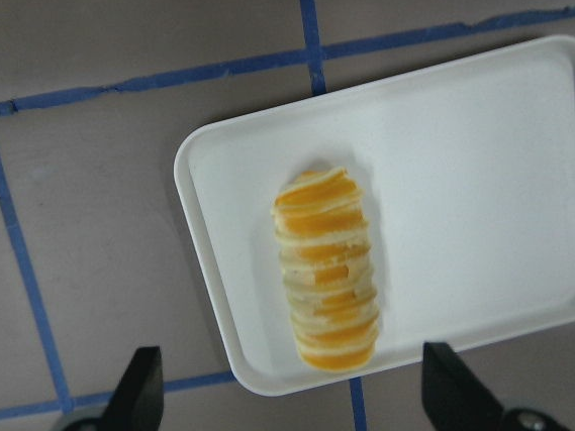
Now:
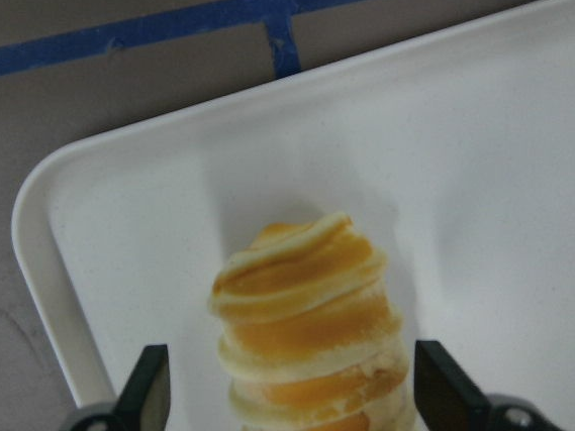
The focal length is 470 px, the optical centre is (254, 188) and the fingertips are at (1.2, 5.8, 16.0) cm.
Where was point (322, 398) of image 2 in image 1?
[326, 255]
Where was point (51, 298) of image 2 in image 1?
[188, 204]
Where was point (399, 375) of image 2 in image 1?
[365, 249]
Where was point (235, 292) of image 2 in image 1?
[287, 203]
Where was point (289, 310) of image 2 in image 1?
[313, 212]
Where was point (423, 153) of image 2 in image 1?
[389, 137]
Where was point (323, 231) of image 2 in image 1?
[332, 176]
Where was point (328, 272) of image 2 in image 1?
[333, 195]
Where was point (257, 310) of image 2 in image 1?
[297, 211]
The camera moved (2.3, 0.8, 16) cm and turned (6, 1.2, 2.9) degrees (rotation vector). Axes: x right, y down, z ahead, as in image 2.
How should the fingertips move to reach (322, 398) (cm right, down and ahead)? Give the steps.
In image 1: (326, 255)
Lens distortion: small
Without the rotation = (326, 255) rotated by (-6, -1.2, -2.9) degrees = (322, 302)
Shift in y = 302 − 398 = -96 px
Pixels from centre = 302 − 188 = 114 px
Depth = (focal length × move down − pixels from centre × move ahead) / shift = (470 × 0.8 − 114 × 16) / (-96) = (376 − 1824) / (-96) = -1448 / (-96) = 15.1 cm
Right of the camera = (x − centre x) × depth / focal length = (322 − 254) × 15.1 / 470 = 2.2 cm
Down from the camera = (y − centre y) × depth / focal length = (398 − 188) × 15.1 / 470 = 6.7 cm
From the fingertips = (right, down, depth) − fingertips = (2.2, 6.7, 15.1) − (1.2, 5.8, 16.0) = (1.0, 0.9, -0.9) cm
Between the fingers? yes
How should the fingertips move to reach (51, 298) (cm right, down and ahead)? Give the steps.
In image 1: (188, 204)
Lens distortion: small
Without the rotation = (188, 204) rotated by (-6, -1.2, -2.9) degrees = (179, 257)
Shift in x = 179 − 51 = 128 px
Pixels from centre = 179 − 254 = -75 px
Depth = (focal length × move right − pixels from centre × move ahead) / shift = (470 × 2.3 − (-75) × 16) / 128 = (1081 − (-1200)) / 128 = 2281 / 128 = 17.8 cm
Right of the camera = (x − centre x) × depth / focal length = (51 − 254) × 17.8 / 470 = -7.7 cm
Down from the camera = (y − centre y) × depth / focal length = (298 − 188) × 17.8 / 470 = 4.2 cm
From the fingertips = (right, down, depth) − fingertips = (-7.7, 4.2, 17.8) − (1.2, 5.8, 16.0) = (-8.9, -1.6, 1.8) cm
Between the fingers? no
